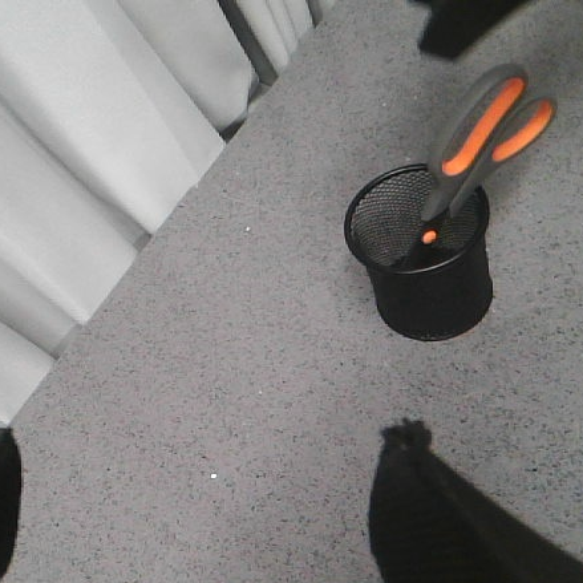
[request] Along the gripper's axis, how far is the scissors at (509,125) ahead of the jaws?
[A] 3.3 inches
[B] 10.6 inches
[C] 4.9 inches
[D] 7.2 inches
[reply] [B] 10.6 inches
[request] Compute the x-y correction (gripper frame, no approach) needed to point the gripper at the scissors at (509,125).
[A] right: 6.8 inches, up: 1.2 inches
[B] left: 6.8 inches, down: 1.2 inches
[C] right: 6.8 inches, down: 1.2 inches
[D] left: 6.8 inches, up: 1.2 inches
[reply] [A] right: 6.8 inches, up: 1.2 inches
